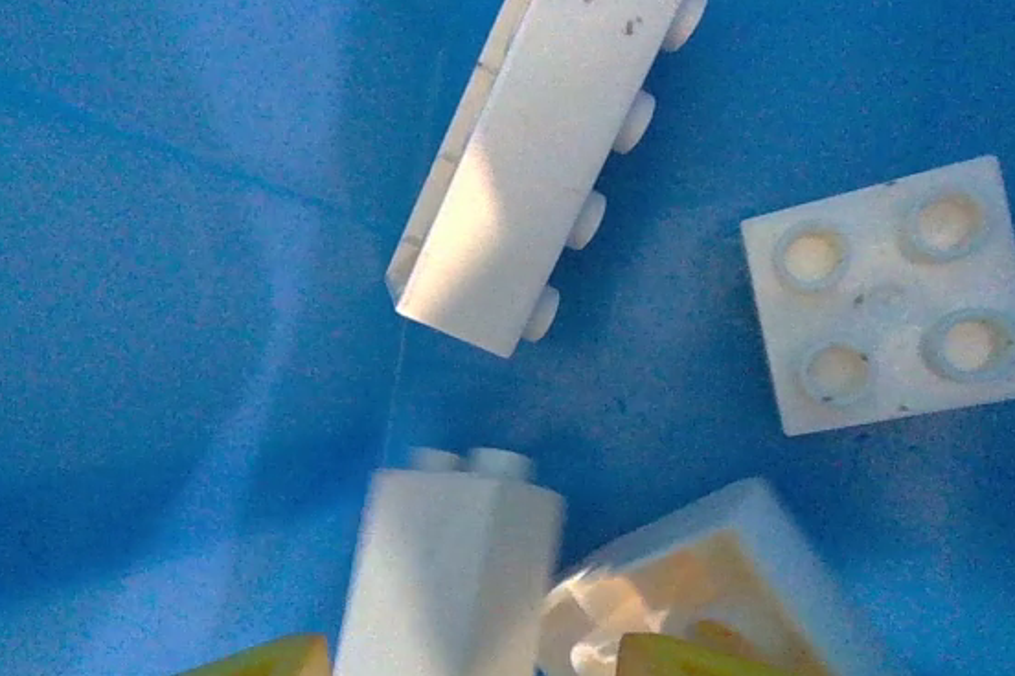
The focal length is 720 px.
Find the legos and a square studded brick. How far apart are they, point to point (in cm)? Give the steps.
Legos: at (541, 149), depth: about 10.2 cm
Square studded brick: at (892, 296), depth: about 9.5 cm
Offset in the image plane: about 5.1 cm
Depth offset = 10.2 - 9.5 = 0.7 cm
Distance = sqrt(offset in the image plane^2 + depth offset^2) = sqrt(5.1^2 + 0.7^2) = 5.1 cm
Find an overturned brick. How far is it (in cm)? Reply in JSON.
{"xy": [699, 601], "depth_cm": 9.6}
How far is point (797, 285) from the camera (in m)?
0.098
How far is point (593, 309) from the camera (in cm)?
13.0
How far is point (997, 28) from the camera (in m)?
0.106
